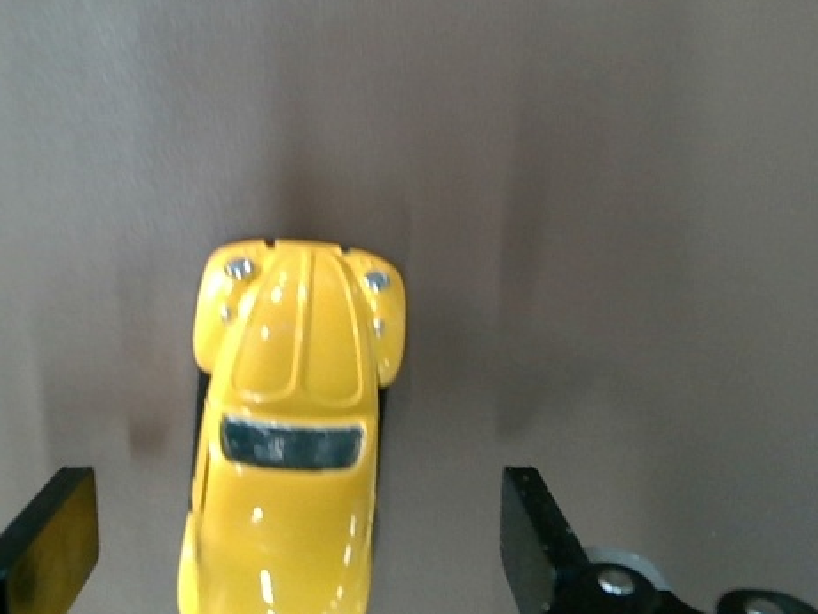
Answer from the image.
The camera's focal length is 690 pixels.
Operator: how far from the yellow beetle car seen at <300, 320> are the gripper tips right now
Answer in inches. Round it. Reply in plain English.
Robot: My estimate: 2 inches.
